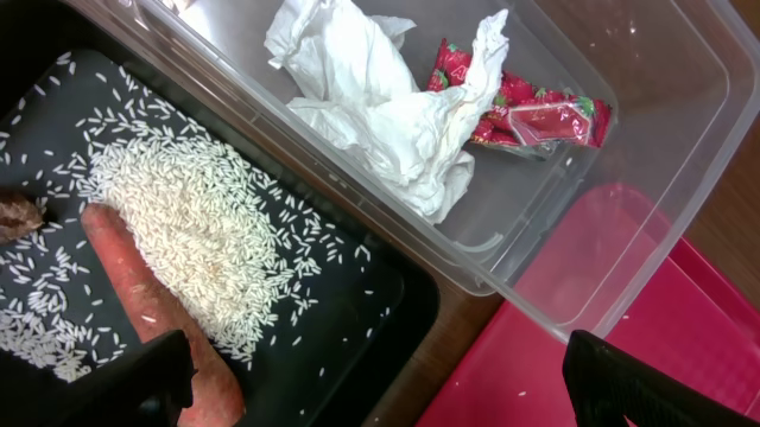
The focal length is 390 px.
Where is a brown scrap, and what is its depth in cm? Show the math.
Pixel: (18, 214)
Opposite edges: (23, 192), (23, 236)
Apparent size = 236 − 192 = 44 px
Physical size ≈ 2.4 cm
Distance = focal length × physical size ÷ apparent size = 390 × 2.4 ÷ 44 = 21.3 cm
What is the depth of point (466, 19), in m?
0.266
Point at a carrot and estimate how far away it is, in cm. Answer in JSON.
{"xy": [141, 295], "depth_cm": 21.3}
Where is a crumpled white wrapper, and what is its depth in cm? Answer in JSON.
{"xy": [380, 107], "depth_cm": 21.3}
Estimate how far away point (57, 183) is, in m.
0.218
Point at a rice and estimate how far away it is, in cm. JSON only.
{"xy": [203, 225], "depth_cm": 23.5}
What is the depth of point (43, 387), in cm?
22.2
